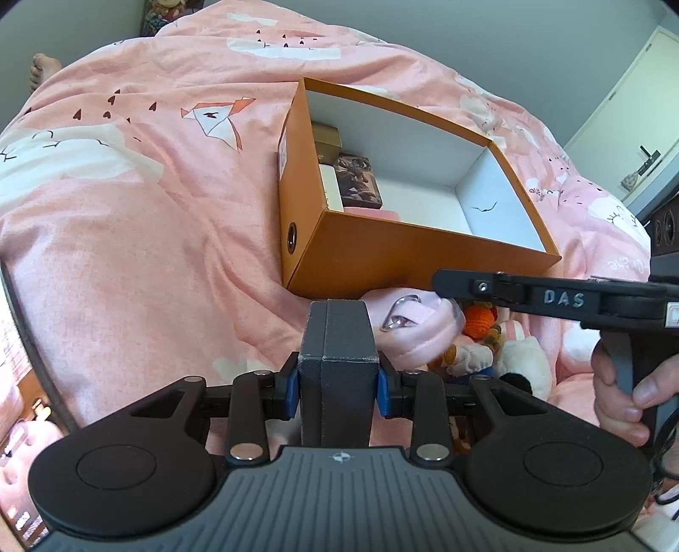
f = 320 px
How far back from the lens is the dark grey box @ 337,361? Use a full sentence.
Relative to the camera, the dark grey box @ 337,361 sits at a depth of 12 centimeters.

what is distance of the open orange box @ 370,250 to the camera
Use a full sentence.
The open orange box @ 370,250 is at a depth of 24 centimeters.

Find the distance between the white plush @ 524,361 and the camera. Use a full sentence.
The distance between the lens and the white plush @ 524,361 is 27 centimeters.

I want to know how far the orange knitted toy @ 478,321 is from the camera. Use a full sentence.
The range from the camera to the orange knitted toy @ 478,321 is 34 centimeters.

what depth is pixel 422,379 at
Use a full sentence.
Seen from the camera, pixel 422,379 lies at a depth of 10 centimeters.

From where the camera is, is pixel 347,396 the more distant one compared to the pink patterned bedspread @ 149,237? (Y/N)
N.

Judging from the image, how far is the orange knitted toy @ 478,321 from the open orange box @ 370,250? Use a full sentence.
The segment joining the orange knitted toy @ 478,321 and the open orange box @ 370,250 has a length of 18 centimeters.

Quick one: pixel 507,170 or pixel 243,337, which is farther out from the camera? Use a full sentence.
Given pixel 243,337 and pixel 507,170, the farther one from the lens is pixel 507,170.

